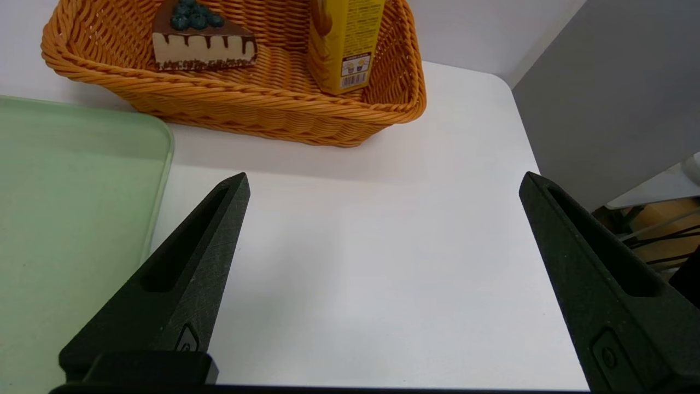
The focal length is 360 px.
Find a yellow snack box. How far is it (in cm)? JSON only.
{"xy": [346, 19], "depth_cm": 30.9}
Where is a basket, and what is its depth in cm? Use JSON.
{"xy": [261, 100], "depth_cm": 26.9}
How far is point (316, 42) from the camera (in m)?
0.349
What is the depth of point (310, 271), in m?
0.301
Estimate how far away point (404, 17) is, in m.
0.373
